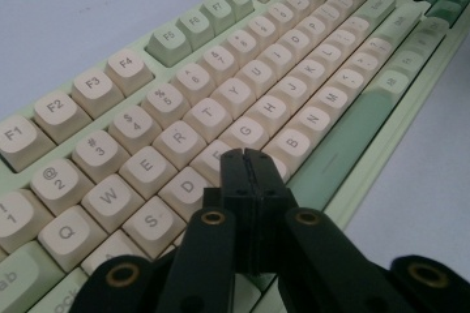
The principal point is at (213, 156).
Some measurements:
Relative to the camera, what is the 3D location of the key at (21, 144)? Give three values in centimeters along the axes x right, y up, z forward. (-7.6, 0.5, 11.2)
